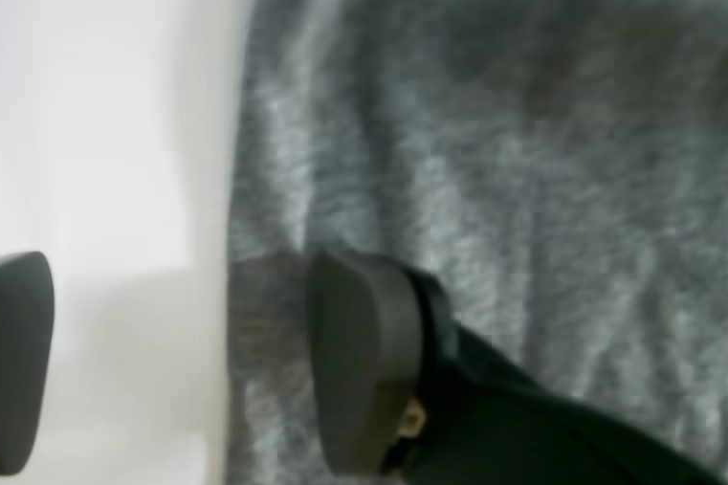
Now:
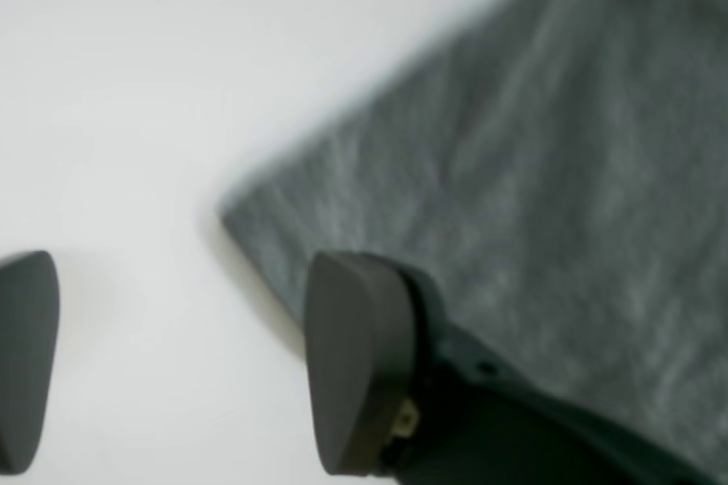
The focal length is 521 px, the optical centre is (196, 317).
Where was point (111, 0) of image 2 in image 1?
out of view
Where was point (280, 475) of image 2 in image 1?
out of view
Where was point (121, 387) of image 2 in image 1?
out of view
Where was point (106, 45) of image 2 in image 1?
out of view
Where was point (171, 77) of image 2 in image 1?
out of view
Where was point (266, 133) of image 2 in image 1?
out of view
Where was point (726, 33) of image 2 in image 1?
out of view
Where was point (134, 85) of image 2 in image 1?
out of view
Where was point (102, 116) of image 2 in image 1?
out of view
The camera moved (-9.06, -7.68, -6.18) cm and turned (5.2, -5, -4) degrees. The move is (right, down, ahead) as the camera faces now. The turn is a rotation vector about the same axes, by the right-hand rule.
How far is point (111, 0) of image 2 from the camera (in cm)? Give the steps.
Match in image 1: out of view, so can't triangulate
Depth ≈ 17.4 cm
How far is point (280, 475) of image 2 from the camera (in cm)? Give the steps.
Match in image 1: out of view, so can't triangulate
Depth ≈ 19.8 cm
